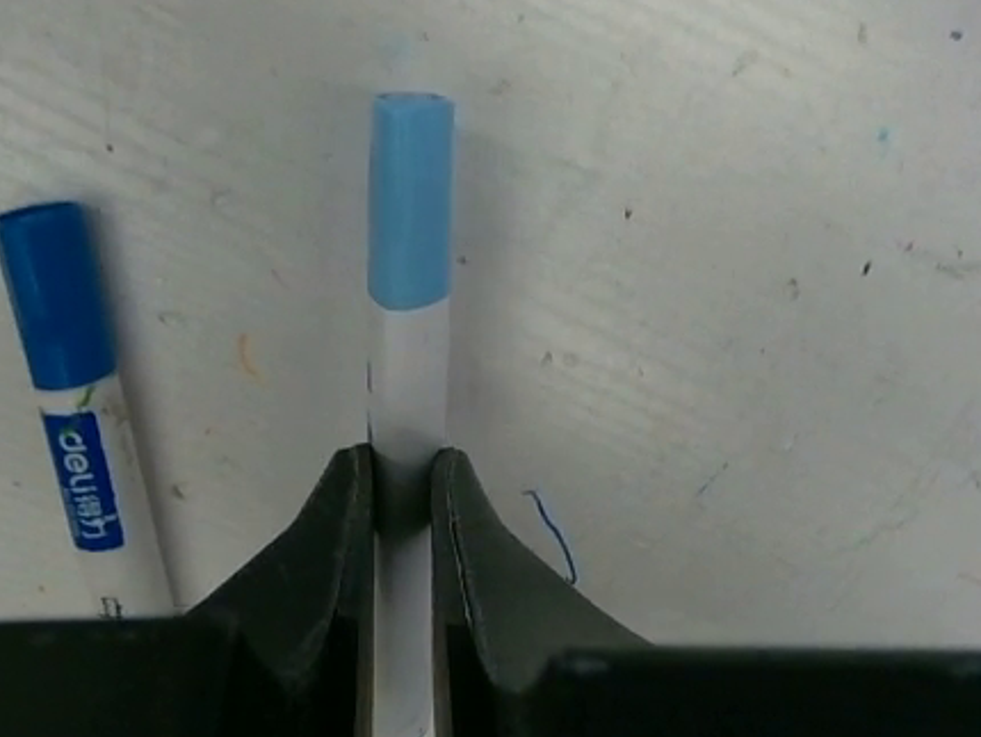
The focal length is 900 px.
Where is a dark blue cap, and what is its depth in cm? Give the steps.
Location: (44, 240)
Edge pixels: (36, 207), (75, 385)
Size in pixels = √((75 - 36)² + (385 - 207)²) = 182 px
Real size ≈ 3.1 cm
Distance from the camera = focal length × real size / size in pixels = 900 × 3.1 / 182 = 15.3 cm
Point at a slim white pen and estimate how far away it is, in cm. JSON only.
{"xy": [409, 188], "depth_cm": 12.6}
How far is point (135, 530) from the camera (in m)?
0.167
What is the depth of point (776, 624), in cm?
18.7
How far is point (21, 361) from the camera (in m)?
0.168
